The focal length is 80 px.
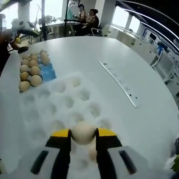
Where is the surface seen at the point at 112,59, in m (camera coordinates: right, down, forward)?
(0.145, -0.181, 0.443)

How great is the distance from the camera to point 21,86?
0.18m

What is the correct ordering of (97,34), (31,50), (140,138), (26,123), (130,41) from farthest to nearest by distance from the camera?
1. (130,41)
2. (97,34)
3. (31,50)
4. (140,138)
5. (26,123)

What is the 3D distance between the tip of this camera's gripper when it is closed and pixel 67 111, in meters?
0.08

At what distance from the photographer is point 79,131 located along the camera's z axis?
0.302ft

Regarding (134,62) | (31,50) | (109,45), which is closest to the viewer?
(31,50)

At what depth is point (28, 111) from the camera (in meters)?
0.16

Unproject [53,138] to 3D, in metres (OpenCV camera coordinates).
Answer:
(-0.040, 0.057, 0.070)

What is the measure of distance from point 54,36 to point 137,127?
3125mm

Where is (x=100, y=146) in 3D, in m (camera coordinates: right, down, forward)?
(0.012, 0.057, 0.063)

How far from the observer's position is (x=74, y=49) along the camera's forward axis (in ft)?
1.44

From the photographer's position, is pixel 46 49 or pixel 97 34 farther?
pixel 97 34

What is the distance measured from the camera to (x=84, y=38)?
0.60m

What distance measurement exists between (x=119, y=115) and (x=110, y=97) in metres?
0.07

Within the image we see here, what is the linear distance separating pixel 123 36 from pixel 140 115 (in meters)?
3.30

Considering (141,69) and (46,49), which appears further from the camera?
(141,69)

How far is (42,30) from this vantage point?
1.710 ft

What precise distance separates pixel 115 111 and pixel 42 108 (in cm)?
22.3

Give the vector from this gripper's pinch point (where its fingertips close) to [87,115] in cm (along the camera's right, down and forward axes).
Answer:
(-0.7, 0.5, 6.3)

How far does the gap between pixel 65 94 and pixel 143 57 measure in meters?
2.54

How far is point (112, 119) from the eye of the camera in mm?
196

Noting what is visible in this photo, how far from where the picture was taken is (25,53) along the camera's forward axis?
360 mm

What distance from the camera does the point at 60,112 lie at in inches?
7.03

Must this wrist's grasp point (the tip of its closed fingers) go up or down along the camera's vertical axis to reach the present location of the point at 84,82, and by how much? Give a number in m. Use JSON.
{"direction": "up", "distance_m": 0.082}

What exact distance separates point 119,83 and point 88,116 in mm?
217

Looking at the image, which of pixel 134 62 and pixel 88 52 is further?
pixel 134 62

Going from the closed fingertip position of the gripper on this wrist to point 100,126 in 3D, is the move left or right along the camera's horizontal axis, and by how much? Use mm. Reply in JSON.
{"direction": "right", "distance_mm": 26}
